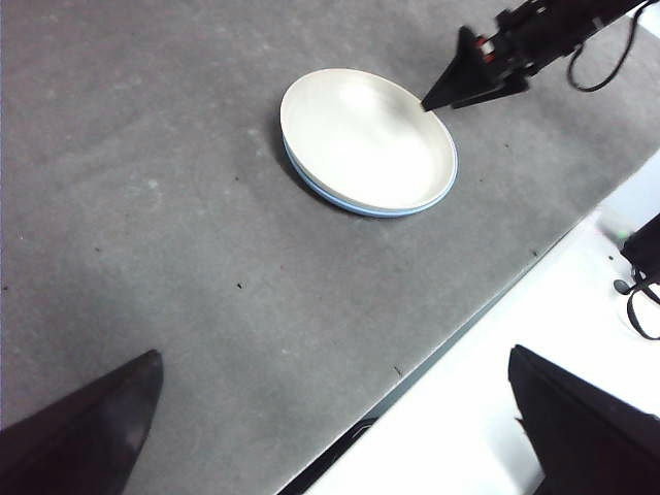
how much do i slide the jaws over and up or down so they're lined up on the white plate at (361,136)
Report lengths in mm.
26 mm right / 3 mm up

How far should the end effector advance along its axis to be level with the white plate at (361,136) in mm?
443 mm

